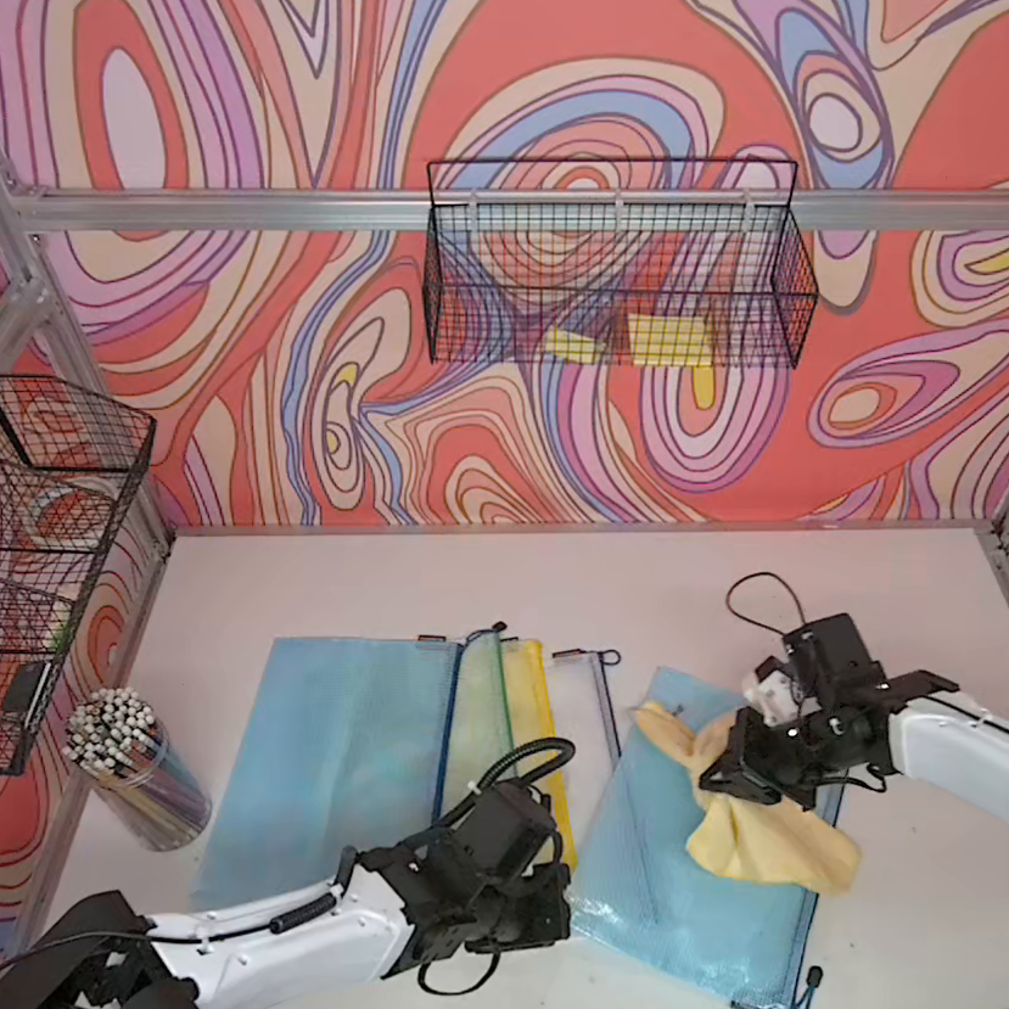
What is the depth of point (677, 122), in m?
0.88
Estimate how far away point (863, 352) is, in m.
1.07
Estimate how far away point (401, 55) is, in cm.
83.0
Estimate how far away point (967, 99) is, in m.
0.85
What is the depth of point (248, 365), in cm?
108.2
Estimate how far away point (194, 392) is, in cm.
110.1
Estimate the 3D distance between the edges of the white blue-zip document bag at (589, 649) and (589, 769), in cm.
15.6
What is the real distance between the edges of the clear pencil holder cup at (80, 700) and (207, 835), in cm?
20.8
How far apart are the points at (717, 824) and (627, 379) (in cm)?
55.6
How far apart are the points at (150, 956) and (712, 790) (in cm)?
55.6
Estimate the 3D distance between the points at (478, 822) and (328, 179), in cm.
67.1
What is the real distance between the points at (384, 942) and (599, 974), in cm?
34.3
